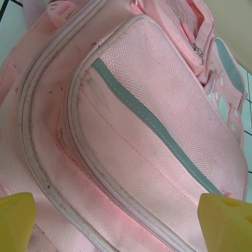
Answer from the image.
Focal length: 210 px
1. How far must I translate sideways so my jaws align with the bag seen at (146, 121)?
Right 2.2 cm
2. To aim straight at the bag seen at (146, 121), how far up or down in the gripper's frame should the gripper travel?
Up 0.9 cm
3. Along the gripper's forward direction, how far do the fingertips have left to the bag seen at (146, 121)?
6.9 cm
